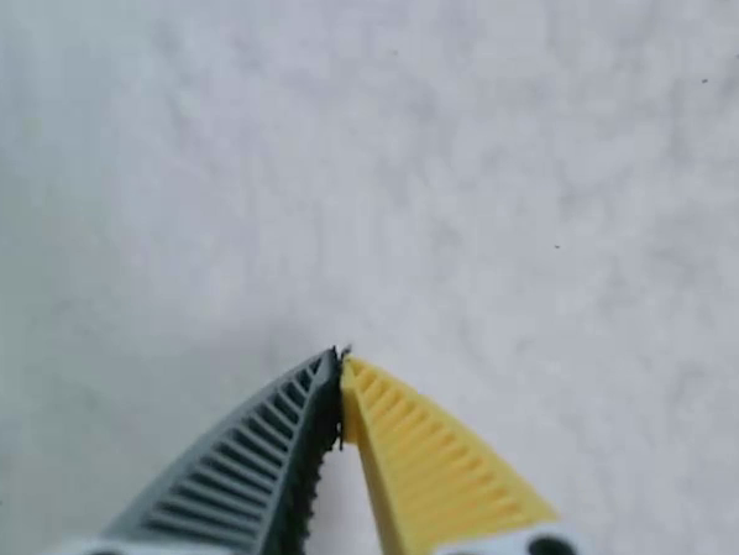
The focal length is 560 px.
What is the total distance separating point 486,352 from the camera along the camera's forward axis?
138mm

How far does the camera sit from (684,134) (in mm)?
141

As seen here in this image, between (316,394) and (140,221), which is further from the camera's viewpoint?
(140,221)

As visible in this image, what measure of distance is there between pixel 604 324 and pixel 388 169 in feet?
0.220

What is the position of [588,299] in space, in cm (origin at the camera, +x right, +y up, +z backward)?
(5.4, -0.6, -13.8)

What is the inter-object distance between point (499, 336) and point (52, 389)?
0.379 ft

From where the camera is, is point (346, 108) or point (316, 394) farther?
point (346, 108)

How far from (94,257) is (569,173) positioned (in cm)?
12.7

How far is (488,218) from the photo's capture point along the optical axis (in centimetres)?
14.3

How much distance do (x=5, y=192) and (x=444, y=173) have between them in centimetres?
12.1

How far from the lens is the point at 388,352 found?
0.140m

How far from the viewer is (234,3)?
0.159 meters

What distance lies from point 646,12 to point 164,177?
0.136 metres

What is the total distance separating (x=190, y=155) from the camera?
15.3 cm

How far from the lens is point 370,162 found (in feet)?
0.486

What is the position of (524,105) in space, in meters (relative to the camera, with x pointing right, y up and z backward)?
(0.041, 0.045, -0.147)

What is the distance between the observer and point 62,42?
162 mm

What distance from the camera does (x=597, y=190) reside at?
14.1 centimetres

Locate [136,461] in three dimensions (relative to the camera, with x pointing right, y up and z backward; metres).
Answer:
(-0.058, -0.046, -0.142)
